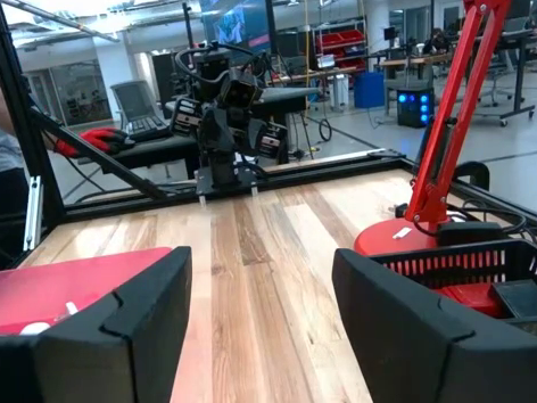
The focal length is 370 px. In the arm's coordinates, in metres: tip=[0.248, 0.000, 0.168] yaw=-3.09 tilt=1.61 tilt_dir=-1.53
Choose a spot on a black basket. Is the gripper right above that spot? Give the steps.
Black basket: pixel (500, 261)
Going straight down, the gripper lands: below the picture
Gap right in the picture ≈ 0.233 m
Gap up in the picture ≈ 0.219 m
Picture right, in the arm's axes = (cos(yaw), sin(yaw)) = (cos(-3.09), sin(-3.09)) = (-0.999, -0.052)
Picture up, in the arm's axes = (-sin(yaw), cos(yaw)) = (0.052, -0.999)
Move = gap right × picture right + gap up × picture up = 0.233 × (-0.999, -0.052) + 0.219 × (0.052, -0.999) = (-0.221, -0.231) m
New position = tip + move = (0.248, 0.000) + (-0.221, -0.231) = (0.027, -0.231) m
Distance to move = √((-0.221)² + (-0.231)²) = 0.320 m
Lined up (within 0.02 m)? 0.320 ≥ 0.02, so no
